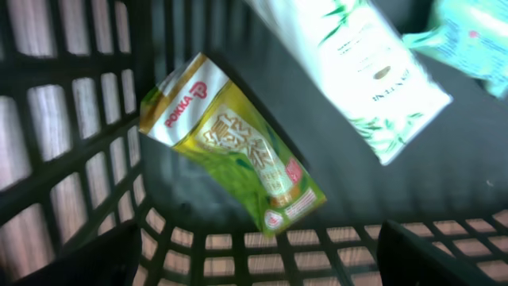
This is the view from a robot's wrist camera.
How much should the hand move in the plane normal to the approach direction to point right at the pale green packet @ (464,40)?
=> The sideways and vertical offset from the gripper's axis to the pale green packet @ (464,40) is 0.149 m right and 0.058 m up.
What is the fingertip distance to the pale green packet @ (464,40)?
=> The gap from the gripper tips to the pale green packet @ (464,40) is around 0.203 m.
